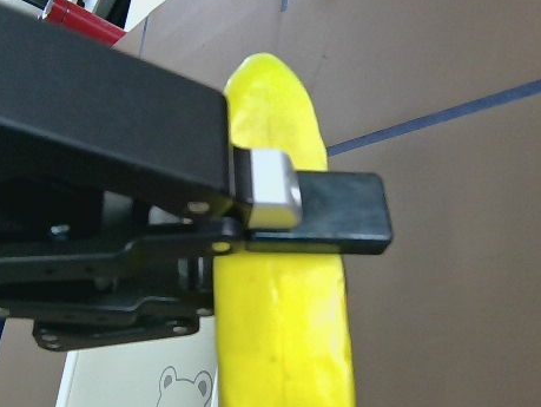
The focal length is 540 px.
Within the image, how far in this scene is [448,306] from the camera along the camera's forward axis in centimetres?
37.0

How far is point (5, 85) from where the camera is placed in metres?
0.092

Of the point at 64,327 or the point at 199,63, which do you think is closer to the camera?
the point at 64,327

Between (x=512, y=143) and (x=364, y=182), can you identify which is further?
(x=512, y=143)

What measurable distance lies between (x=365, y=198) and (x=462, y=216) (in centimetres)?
26.6

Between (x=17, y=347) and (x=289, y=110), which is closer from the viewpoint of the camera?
(x=289, y=110)

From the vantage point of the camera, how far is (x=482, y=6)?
428mm

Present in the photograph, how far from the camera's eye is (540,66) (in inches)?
14.80

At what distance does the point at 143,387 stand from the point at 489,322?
0.422 m

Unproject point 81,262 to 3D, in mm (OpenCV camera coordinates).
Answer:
(-45, 14, 128)

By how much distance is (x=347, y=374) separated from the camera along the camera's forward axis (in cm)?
13.3

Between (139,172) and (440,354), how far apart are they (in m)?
0.313

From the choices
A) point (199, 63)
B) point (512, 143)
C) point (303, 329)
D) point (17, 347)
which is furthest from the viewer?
point (17, 347)

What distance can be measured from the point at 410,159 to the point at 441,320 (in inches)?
5.08

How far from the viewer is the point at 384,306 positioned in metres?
0.409

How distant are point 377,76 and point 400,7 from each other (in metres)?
0.065

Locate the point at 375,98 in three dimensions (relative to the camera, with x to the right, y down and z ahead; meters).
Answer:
(0.091, -0.092, 0.485)

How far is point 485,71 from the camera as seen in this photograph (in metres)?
0.408

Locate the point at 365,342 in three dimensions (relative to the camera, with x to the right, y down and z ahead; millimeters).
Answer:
(72, 105, 411)

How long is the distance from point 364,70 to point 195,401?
0.362 meters

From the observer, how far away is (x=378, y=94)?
483 mm

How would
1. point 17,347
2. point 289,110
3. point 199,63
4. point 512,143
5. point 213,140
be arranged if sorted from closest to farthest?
point 213,140
point 289,110
point 512,143
point 199,63
point 17,347

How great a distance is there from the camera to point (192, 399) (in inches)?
21.53
